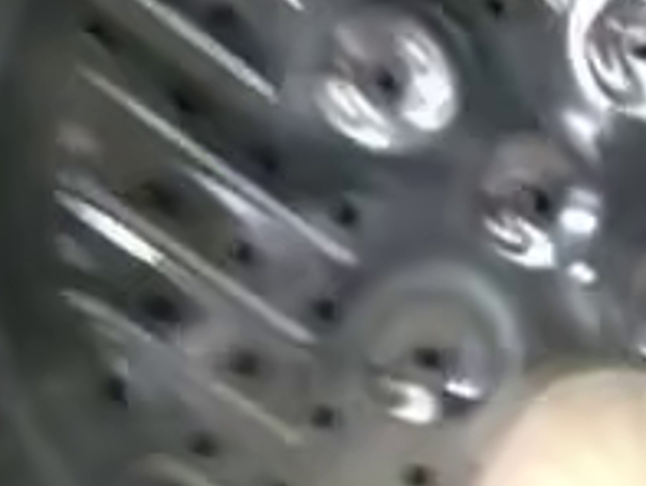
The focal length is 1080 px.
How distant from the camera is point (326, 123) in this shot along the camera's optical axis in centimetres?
28.3

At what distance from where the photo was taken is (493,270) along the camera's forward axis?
28.7 cm

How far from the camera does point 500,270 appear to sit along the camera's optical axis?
28.7 centimetres

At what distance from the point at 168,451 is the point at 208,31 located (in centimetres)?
10.5

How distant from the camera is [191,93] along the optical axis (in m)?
0.28

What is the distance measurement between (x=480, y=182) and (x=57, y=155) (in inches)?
4.08

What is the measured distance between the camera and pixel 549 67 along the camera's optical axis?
28.6cm

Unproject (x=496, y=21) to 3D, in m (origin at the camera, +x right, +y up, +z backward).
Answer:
(0.047, 0.059, -0.284)

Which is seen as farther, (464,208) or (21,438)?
(464,208)

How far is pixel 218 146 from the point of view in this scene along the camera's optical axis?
0.924ft

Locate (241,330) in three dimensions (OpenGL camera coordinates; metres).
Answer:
(-0.019, -0.022, -0.283)

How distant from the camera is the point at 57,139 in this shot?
272mm

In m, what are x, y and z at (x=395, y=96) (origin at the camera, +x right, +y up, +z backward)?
(0.020, 0.038, -0.284)

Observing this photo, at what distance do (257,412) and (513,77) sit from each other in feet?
0.36

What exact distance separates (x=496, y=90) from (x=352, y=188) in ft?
0.15

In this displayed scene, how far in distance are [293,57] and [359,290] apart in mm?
62

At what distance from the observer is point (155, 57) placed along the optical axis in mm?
280

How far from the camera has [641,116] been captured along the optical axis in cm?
28.8

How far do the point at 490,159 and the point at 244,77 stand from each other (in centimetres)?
6.6
